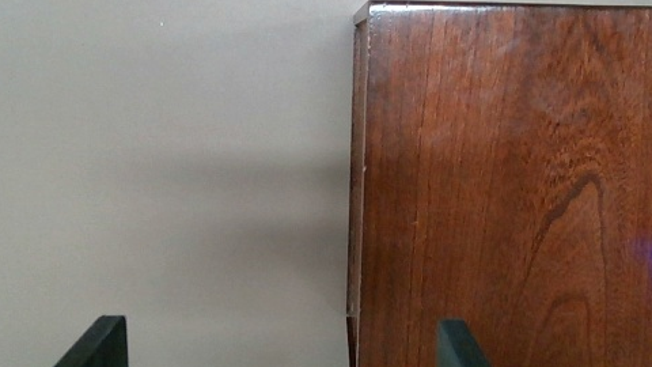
### What's the approach distance from the fingertips to the box at 544,207? Use mm. A rough figure will do.
200

### How far is the box at 544,207 displaced sideways from the gripper fingers? Use mm. A rough figure will do.
right by 168

